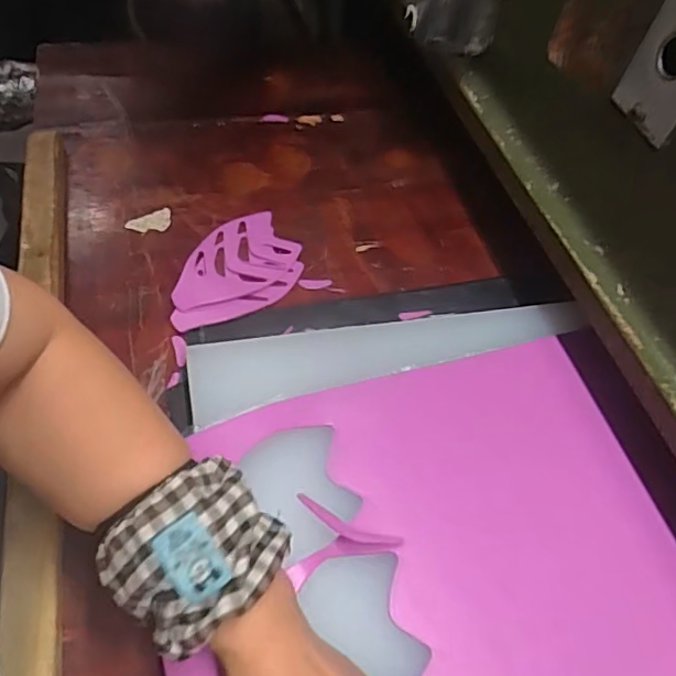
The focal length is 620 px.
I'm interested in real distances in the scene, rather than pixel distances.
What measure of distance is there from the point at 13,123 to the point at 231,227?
0.403 m

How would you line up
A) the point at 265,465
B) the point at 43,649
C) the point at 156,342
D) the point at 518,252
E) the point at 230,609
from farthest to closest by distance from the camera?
1. the point at 518,252
2. the point at 156,342
3. the point at 265,465
4. the point at 43,649
5. the point at 230,609

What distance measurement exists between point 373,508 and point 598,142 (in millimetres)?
317

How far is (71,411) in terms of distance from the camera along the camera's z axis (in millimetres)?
306

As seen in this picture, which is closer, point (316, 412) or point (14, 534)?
point (14, 534)

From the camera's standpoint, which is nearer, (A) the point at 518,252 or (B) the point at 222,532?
(B) the point at 222,532

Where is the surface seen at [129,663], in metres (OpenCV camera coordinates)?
(-0.126, 0.196, 0.381)

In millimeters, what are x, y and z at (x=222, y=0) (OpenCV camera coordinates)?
(-163, -478, 850)

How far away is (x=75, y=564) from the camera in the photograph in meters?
0.402

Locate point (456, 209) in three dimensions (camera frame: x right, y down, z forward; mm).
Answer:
(123, -134, 644)

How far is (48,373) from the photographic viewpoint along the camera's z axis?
30.9 cm

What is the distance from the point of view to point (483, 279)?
1.935 feet

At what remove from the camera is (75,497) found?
0.312 m

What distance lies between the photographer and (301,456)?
435 mm

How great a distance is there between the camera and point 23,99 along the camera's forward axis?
2.473 feet

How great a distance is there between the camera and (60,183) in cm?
58.8

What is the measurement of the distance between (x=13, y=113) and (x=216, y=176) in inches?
12.86

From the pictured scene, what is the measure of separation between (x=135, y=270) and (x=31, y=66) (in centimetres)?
39.4

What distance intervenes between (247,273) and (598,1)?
0.348 meters

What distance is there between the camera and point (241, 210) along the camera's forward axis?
0.619 m

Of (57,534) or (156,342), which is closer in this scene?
(57,534)

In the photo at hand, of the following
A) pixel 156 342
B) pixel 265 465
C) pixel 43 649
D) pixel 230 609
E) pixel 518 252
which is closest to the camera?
pixel 230 609

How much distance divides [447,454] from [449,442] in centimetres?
1.1
